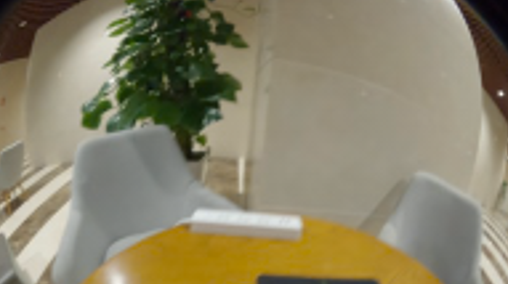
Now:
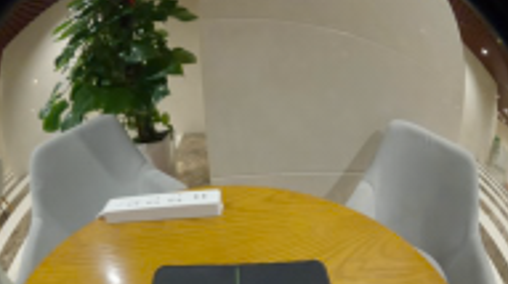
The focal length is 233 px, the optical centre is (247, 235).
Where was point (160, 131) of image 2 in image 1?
[197, 151]
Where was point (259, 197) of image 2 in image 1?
[323, 228]
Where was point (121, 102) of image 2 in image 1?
[170, 115]
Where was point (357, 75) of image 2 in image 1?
[393, 129]
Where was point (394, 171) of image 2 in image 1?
[415, 216]
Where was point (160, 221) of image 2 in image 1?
[246, 237]
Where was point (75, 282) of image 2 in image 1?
[166, 280]
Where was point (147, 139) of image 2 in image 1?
[189, 157]
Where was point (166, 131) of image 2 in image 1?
[203, 152]
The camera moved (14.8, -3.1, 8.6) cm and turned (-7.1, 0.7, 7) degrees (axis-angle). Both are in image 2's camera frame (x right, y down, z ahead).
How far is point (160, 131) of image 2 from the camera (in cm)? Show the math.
Same point in image 1: (197, 151)
Lens distortion: too large to triangulate
Estimated depth ~ 152.1 cm
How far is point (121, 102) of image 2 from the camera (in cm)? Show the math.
Same point in image 1: (170, 115)
Lens distortion: too large to triangulate
Estimated depth ~ 96.9 cm
